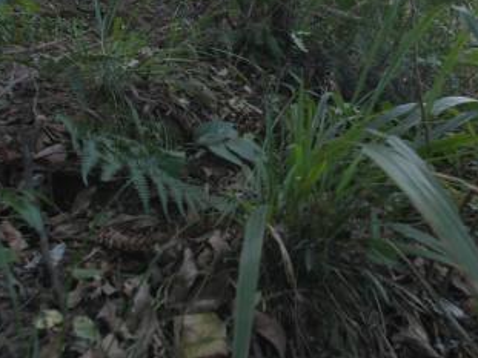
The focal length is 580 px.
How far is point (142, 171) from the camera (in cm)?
101.5
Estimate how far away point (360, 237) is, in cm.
87.1
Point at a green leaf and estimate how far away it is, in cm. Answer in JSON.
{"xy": [458, 245], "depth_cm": 57.3}
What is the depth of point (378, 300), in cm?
88.2
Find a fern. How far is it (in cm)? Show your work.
Location: (139, 169)
Edge pixels: (62, 119), (220, 206)
Span in pixels = sqrt((220 - 62)^2 + (206 - 119)^2) = 180 px
Actual span ≈ 31.9 cm
Depth = focal length * actual span / span in pixels = 580 * 31.9 / 180 = 102.8 cm
